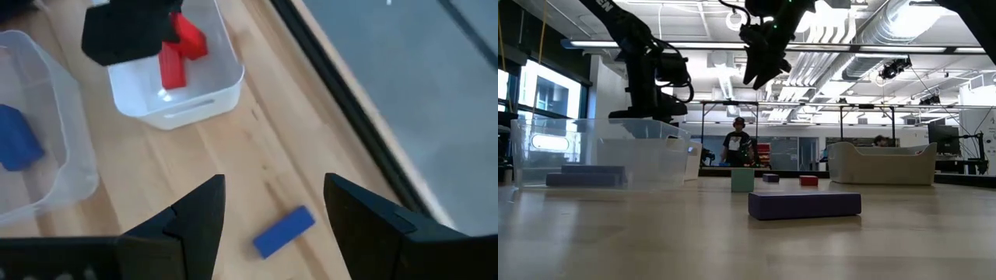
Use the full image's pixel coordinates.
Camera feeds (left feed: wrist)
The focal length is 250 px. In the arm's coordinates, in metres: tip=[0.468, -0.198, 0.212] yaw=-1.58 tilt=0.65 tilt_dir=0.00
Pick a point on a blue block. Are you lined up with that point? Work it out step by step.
Blue block: pixel (284, 232)
Spot straight below the gripper: (263, 205)
Gap right in the image ~ 0.023 m
Gap up in the image ~ -0.031 m
Image right, in the arm's axes = (cos(yaw), sin(yaw)) = (cos(-1.58), sin(-1.58)) = (-0.009, -1.000)
Image up, in the arm's axes = (-sin(yaw), cos(yaw)) = (1.000, -0.009)
Move = gap right * image right + gap up * image up = 0.023 * (-0.009, -1.000) + (-0.031) * (1.000, -0.009) = (-0.031, -0.023) m
Goal = tip + move = (0.468, -0.198) + (-0.031, -0.023) = (0.437, -0.221) m
Length of the move = sqrt((-0.031)**2 + (-0.023)**2) = 0.039 m
Lined up (within 0.02 m)? 0.039 >= 0.02, so no
